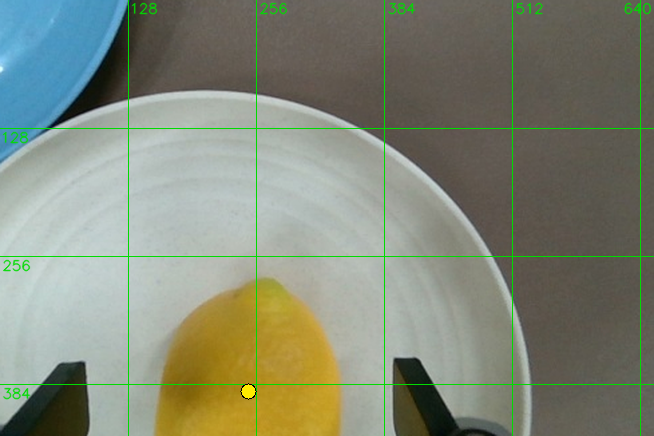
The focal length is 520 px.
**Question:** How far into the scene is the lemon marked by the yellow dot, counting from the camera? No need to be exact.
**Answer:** 15 cm.

